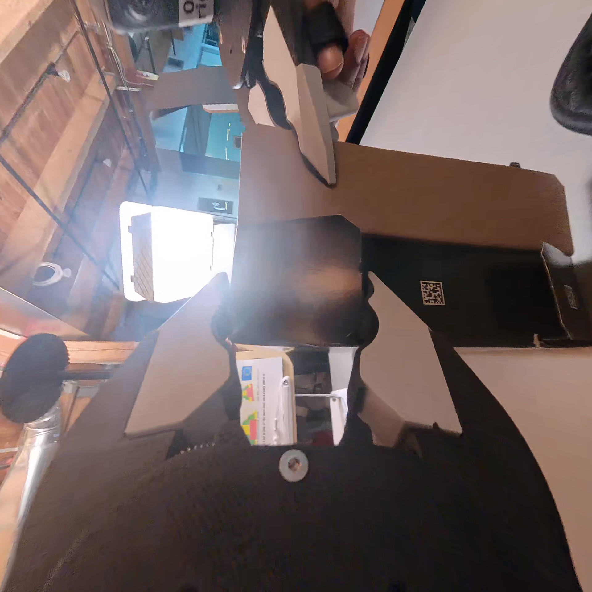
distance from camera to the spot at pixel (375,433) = 70 mm
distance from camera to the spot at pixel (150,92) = 4510 mm
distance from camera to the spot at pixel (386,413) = 65 mm
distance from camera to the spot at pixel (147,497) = 46 mm
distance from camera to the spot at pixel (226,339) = 108 mm
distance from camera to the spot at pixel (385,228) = 161 mm
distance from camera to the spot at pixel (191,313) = 98 mm
